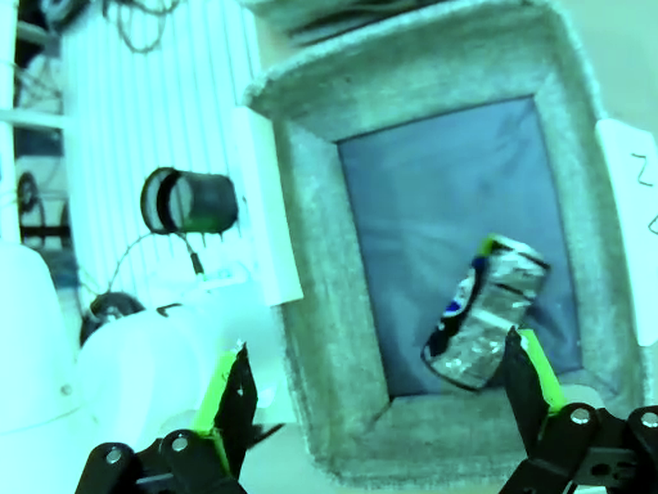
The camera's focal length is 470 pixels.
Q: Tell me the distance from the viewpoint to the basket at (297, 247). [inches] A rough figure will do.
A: 14
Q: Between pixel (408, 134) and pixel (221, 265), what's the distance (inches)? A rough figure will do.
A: 13
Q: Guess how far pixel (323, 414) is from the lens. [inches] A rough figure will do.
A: 13
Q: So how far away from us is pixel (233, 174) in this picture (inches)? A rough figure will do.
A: 24
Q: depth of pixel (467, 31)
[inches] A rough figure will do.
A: 11
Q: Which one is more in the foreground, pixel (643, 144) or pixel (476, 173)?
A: pixel (643, 144)
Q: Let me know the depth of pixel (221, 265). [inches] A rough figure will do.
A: 23
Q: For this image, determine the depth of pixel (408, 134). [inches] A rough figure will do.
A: 14
